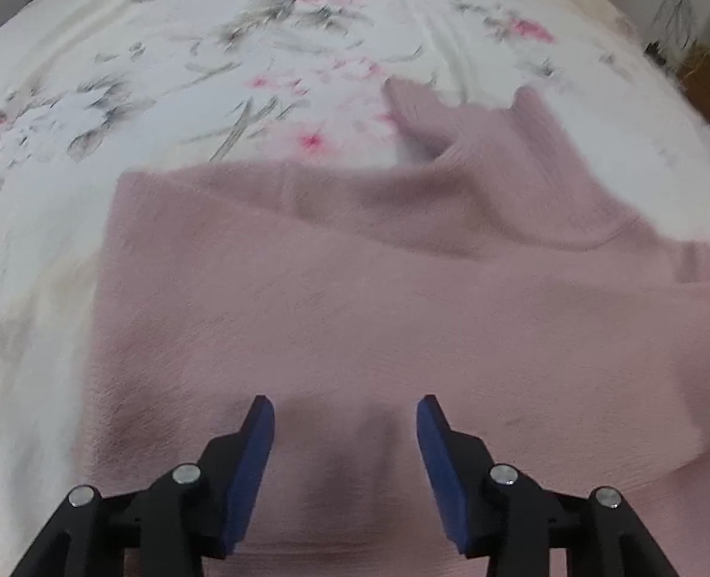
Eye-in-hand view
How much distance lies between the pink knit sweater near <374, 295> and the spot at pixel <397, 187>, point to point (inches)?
~2.2 in
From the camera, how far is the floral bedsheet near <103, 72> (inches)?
~9.1 in
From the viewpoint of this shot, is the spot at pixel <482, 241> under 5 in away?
no
